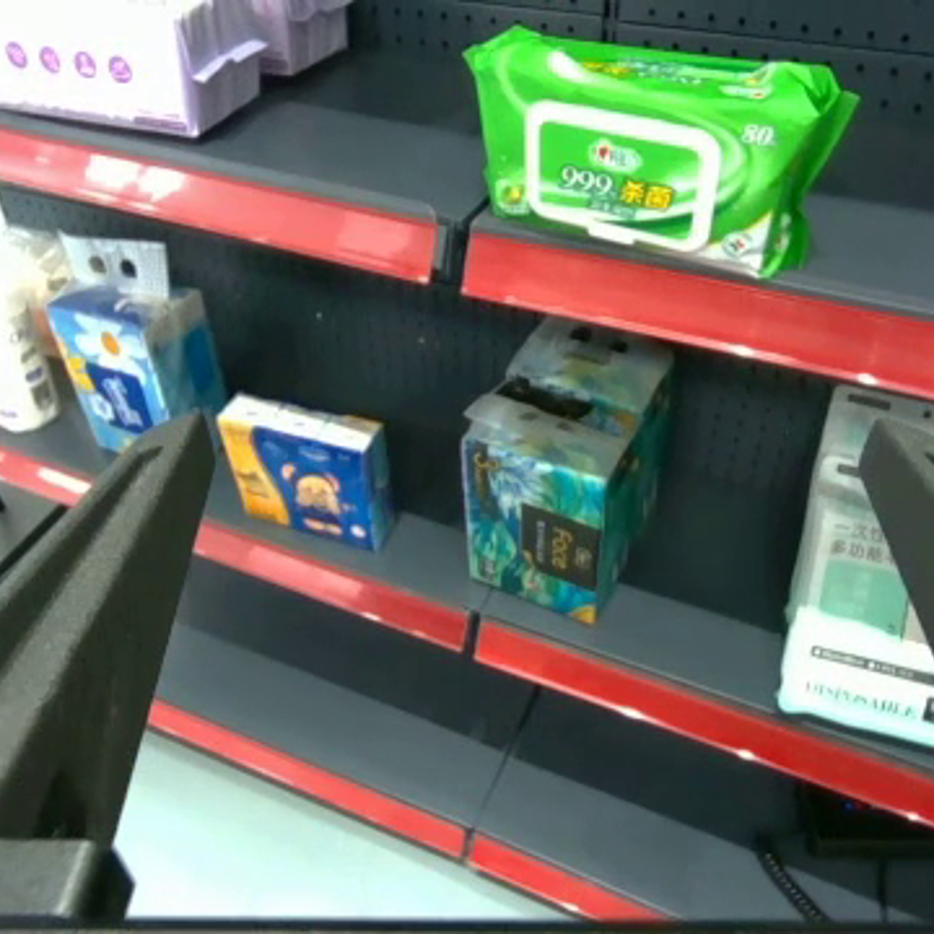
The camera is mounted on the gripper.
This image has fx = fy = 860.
- the green wipes pack at 657,143_width (mm): 103
- the green wipes pack at 657,143 depth estimate (mm): 454
- the green wipes pack at 657,143 overall length (mm): 188
